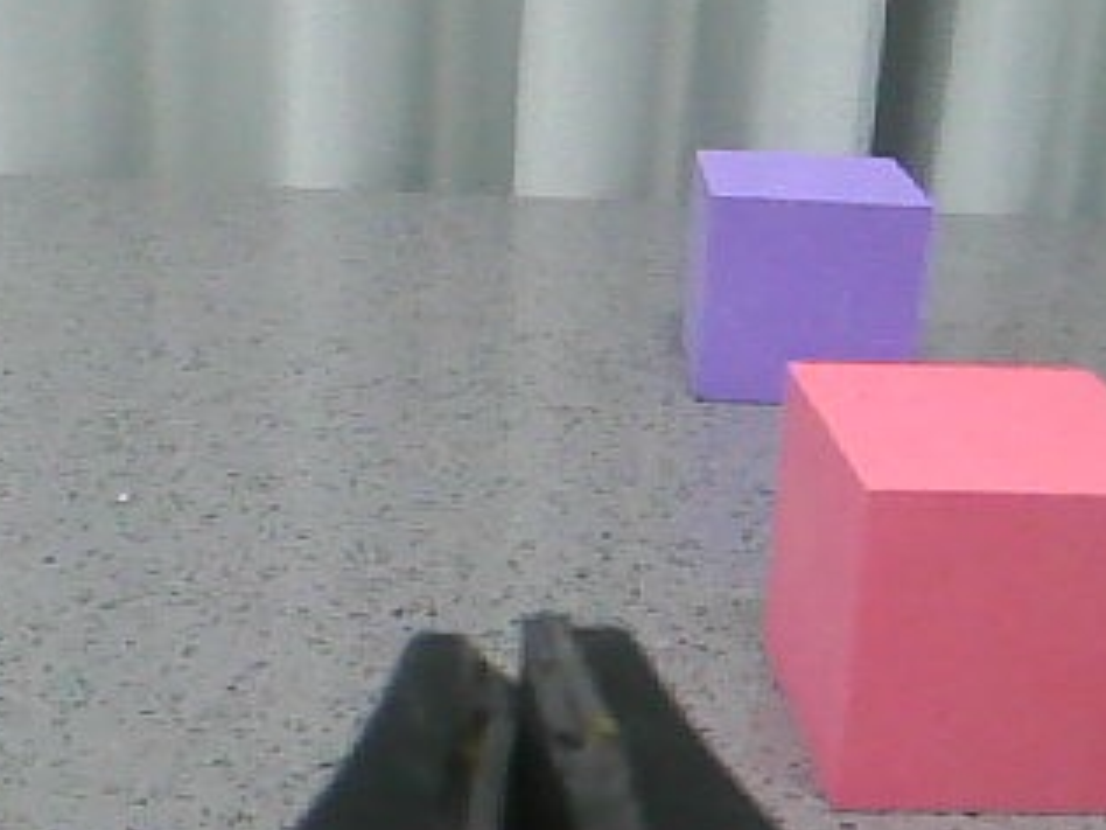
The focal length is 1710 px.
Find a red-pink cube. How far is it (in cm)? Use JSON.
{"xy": [992, 537], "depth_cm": 28.1}
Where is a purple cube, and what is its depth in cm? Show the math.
Location: (806, 246)
Endpoints: (690, 272), (921, 286)
Apparent size = √((921 − 690)² + (286 − 272)²) = 231 px
True size ≈ 6.4 cm
Depth = focal length × true size ÷ apparent size = 1710 × 6.4 ÷ 231 = 47.4 cm
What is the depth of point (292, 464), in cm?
43.3
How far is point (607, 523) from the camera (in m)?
0.41
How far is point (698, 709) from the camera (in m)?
0.33
